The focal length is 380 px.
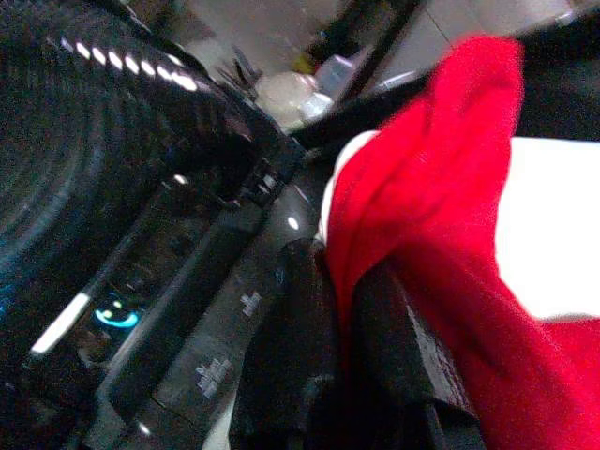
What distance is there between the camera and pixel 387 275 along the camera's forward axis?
7.0cm

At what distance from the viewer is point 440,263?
7.5 centimetres

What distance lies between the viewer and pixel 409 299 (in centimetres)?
6.7

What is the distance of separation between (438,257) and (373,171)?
0.022 meters

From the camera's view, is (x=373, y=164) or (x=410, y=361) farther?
(x=373, y=164)

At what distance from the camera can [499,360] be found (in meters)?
0.067

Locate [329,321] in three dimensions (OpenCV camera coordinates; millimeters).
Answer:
(4, 16, 62)

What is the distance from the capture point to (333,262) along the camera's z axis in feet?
0.241

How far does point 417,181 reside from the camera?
78 mm

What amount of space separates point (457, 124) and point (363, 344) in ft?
0.159

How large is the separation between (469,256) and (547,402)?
0.028m

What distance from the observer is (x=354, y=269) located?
72mm

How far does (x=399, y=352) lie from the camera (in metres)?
0.059

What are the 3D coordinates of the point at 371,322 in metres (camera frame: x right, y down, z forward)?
(0.011, 0.016, 0.064)

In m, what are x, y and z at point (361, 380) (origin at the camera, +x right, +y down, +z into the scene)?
(0.009, 0.025, 0.061)

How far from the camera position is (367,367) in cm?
6.0
